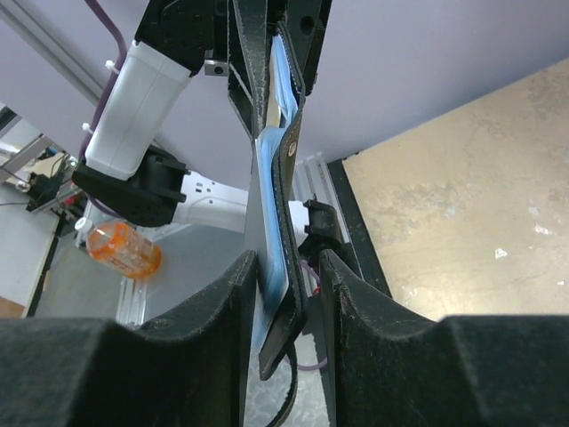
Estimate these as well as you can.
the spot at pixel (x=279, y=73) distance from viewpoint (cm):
19.0
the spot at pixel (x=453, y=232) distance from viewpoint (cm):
59.2
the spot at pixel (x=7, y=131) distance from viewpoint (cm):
89.9
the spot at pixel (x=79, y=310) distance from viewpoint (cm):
223.2
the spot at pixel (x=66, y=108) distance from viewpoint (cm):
69.6
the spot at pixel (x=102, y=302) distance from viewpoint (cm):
217.4
